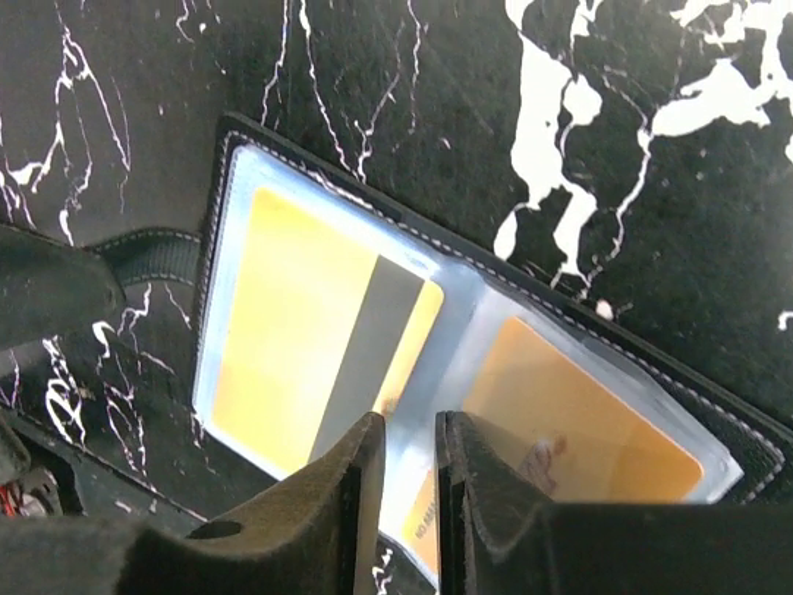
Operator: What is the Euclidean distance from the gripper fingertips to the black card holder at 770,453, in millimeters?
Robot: The fingertips are 83 millimeters from the black card holder at 770,453.
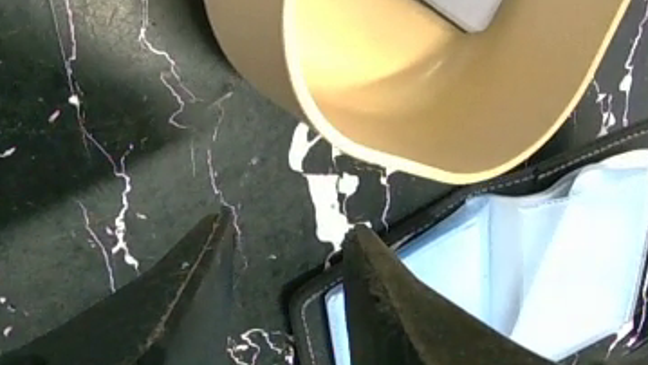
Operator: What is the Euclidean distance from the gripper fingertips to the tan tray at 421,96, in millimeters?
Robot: The fingertips are 68 millimeters from the tan tray at 421,96.
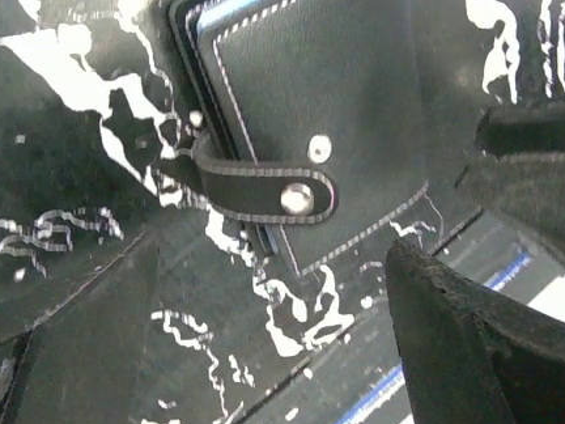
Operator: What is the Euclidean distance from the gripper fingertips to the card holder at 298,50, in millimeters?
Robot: The fingertips are 57 millimeters from the card holder at 298,50.
